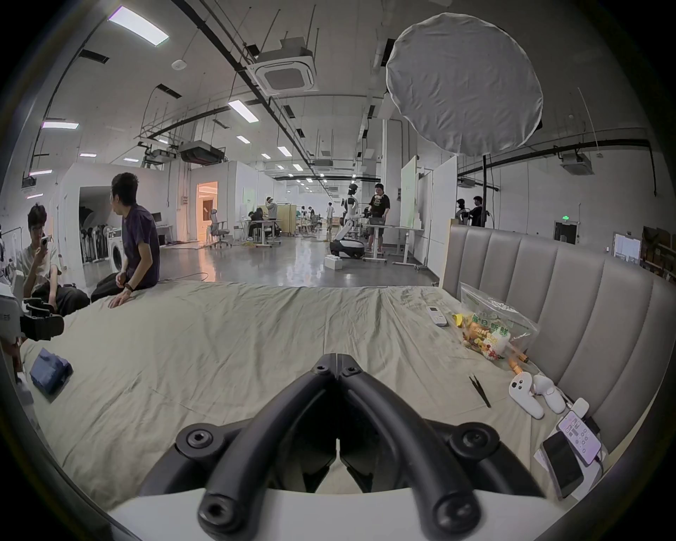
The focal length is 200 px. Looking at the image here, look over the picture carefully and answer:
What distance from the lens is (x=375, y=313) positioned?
739 millimetres

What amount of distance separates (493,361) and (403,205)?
167.89 inches

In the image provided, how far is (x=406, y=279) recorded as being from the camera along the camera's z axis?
113.39 inches

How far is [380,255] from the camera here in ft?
14.786

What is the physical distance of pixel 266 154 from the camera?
6.585 metres

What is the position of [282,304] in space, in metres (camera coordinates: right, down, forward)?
(-0.227, 0.137, 0.791)

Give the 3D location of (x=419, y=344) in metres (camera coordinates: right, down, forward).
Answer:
(0.241, 0.220, 0.538)

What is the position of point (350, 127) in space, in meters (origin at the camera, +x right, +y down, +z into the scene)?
(0.417, -5.090, 5.927)

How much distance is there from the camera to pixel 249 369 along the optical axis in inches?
16.26

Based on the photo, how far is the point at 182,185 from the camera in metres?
5.443

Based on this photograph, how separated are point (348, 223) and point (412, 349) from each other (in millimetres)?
3681

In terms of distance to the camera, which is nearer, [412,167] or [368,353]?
[368,353]

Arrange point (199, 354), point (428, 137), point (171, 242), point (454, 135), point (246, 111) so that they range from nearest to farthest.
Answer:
point (199, 354) → point (454, 135) → point (428, 137) → point (246, 111) → point (171, 242)

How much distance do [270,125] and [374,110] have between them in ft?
11.590

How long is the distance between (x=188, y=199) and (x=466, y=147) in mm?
8402

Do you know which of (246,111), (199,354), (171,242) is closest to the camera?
(199,354)

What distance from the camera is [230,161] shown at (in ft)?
18.939

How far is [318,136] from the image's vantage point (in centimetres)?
644.8

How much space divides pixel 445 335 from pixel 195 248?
6388mm

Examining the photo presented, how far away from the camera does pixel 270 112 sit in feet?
12.285

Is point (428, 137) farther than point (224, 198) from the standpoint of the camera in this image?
No

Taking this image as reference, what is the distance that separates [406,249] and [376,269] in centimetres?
98.0
